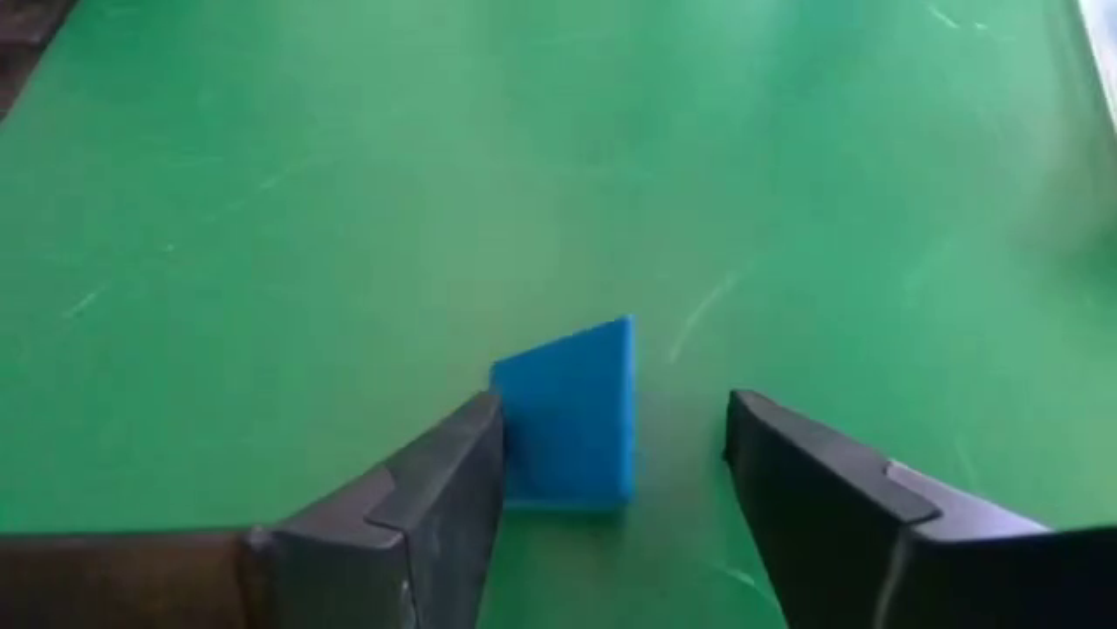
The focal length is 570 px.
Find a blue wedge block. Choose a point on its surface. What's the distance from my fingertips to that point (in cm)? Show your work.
Where the fingertips would meet: pixel (625, 413), depth ~ 10.9 cm
Blue wedge block: pixel (568, 411), depth ~ 10.4 cm
Forward = object depth - fingertip depth = 10.4 - 10.9 = -0.5 cm
Right of the fingertips ~ -1.1 cm
Down from the fingertips ~ -0.1 cm
Distance = sqrt(forward**2 + right**2 + down**2) = sqrt((-0.5)**2 + (-1.1)**2 + (-0.1)**2) = 1.2 cm
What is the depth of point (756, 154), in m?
0.140
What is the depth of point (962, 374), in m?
0.117
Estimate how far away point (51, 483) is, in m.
0.122
